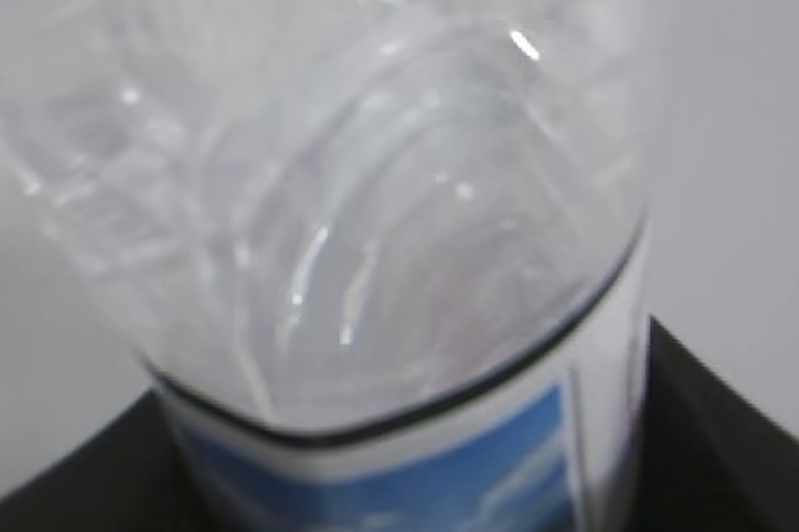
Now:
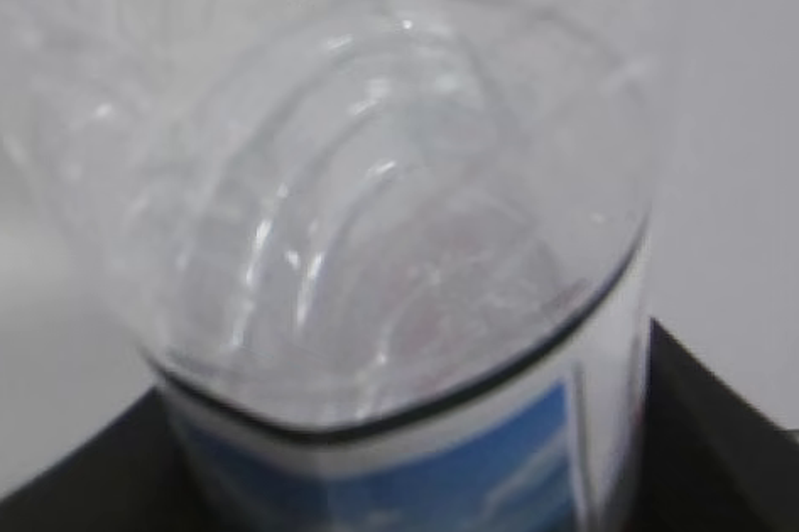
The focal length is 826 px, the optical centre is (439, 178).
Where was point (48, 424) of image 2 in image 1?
[18, 360]
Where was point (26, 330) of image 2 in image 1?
[21, 260]
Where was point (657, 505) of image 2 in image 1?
on the gripper
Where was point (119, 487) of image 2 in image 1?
on the gripper
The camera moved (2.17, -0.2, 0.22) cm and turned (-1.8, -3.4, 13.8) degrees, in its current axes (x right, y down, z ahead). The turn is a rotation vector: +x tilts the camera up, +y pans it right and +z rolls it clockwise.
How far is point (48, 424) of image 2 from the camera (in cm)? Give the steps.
In image 1: (18, 360)
Lens distortion: small
Corrected for the turn = (18, 360) rotated by (1.8, 3.4, -13.8) degrees = (131, 415)
Parallax in x = 131 - 48 = 83 px
Pixels from centre = 131 - 439 = -308 px
Depth = (focal length * move right - pixels from centre * move ahead) / parallax = (826 * 2.17 - (-308) * 0.22) / 83 = (1792.42 - (-67.76)) / 83 = 1860.18 / 83 = 22.4 cm
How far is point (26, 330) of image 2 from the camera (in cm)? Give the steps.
In image 1: (21, 260)
Lens distortion: small
Corrected for the turn = (21, 260) rotated by (1.8, 3.4, -13.8) degrees = (109, 321)
Parallax in x = 109 - 26 = 83 px
Pixels from centre = 109 - 439 = -330 px
Depth = (focal length * move right - pixels from centre * move ahead) / parallax = (826 * 2.17 - (-330) * 0.22) / 83 = (1792.42 - (-72.6)) / 83 = 1865.02 / 83 = 22.5 cm
